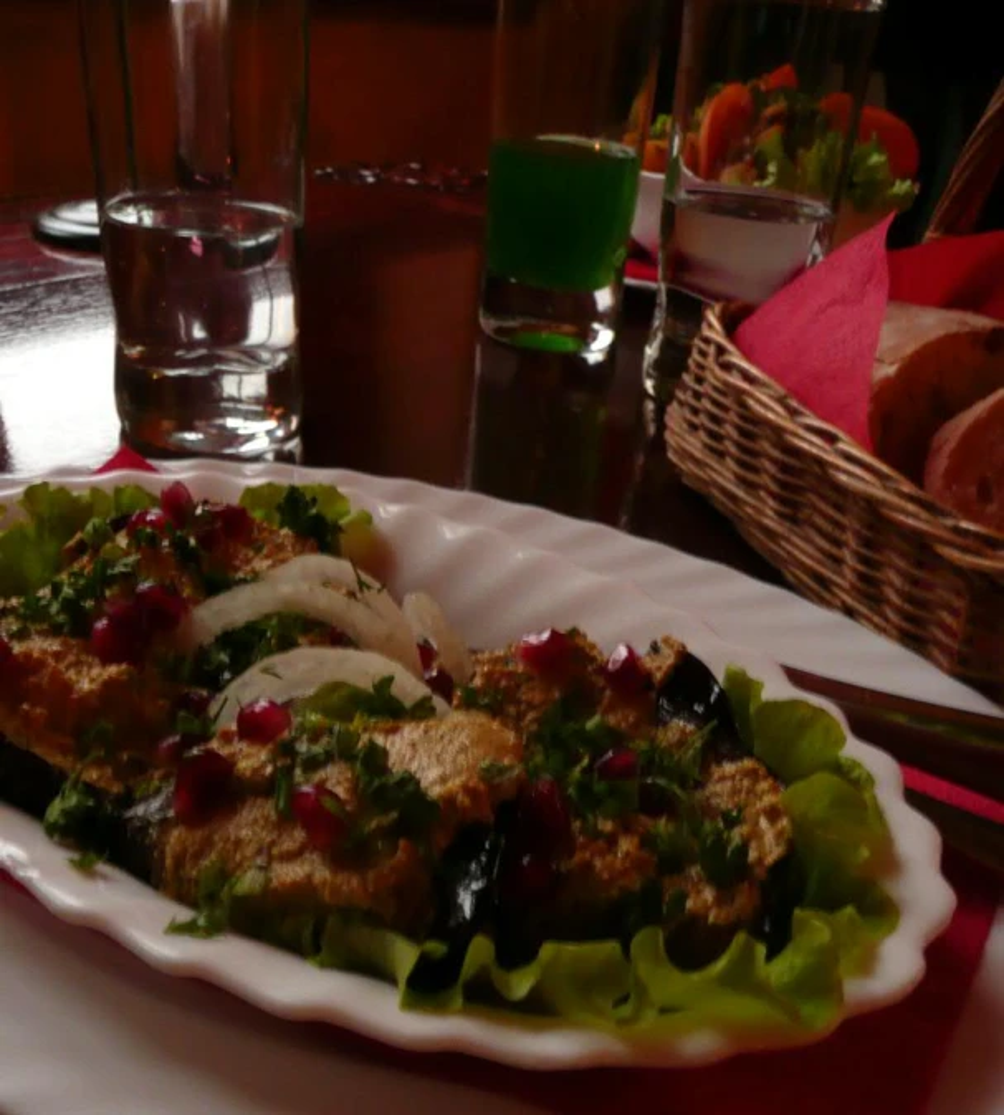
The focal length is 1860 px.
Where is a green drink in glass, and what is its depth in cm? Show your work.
Pixel: (561, 210)
Edges: (530, 285), (589, 139)
Size in the image = √((589 − 530)² + (285 − 139)²) = 157 px
Real size ≈ 6.2 cm
Distance from the camera = focal length × real size ÷ size in the image = 1860 × 6.2 ÷ 157 = 73.5 cm
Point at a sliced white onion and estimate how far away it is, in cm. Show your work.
Pixel: (315, 675)
Edges: (215, 698), (439, 697)
Size in the image = √((439 − 215)² + (698 − 697)²) = 224 px
Real size ≈ 5.3 cm
Distance from the camera = focal length × real size ÷ size in the image = 1860 × 5.3 ÷ 224 = 44.0 cm
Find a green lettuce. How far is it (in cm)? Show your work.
Pixel: (645, 966)
Edges: (234, 922), (889, 852)
Size in the image = √((889 − 234)² + (922 − 852)²) = 659 px
Real size ≈ 13.3 cm
Distance from the camera = focal length × real size ÷ size in the image = 1860 × 13.3 ÷ 659 = 37.5 cm
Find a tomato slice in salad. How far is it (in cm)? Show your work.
Pixel: (877, 131)
Edges: (826, 96), (918, 162)
Size in the image = √((918 − 826)² + (162 − 96)²) = 113 px
Real size ≈ 6.0 cm
Distance from the camera = focal length × real size ÷ size in the image = 1860 × 6.0 ÷ 113 = 98.8 cm
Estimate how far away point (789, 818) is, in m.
0.416
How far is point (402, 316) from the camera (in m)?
0.821
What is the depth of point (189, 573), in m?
0.480
